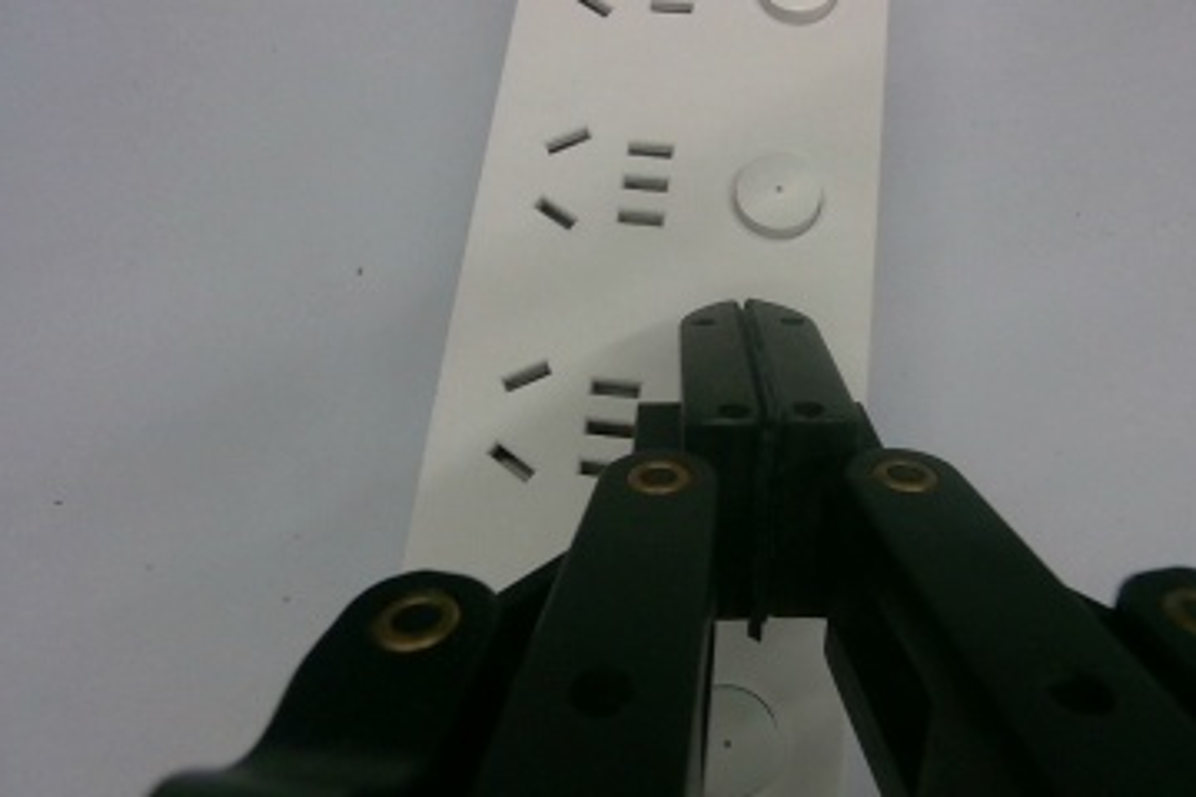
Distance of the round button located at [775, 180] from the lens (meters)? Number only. 0.118
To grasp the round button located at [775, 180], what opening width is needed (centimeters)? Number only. 1.4
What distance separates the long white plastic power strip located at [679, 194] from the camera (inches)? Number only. 4.7
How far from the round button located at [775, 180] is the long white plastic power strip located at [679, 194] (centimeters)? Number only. 1.6
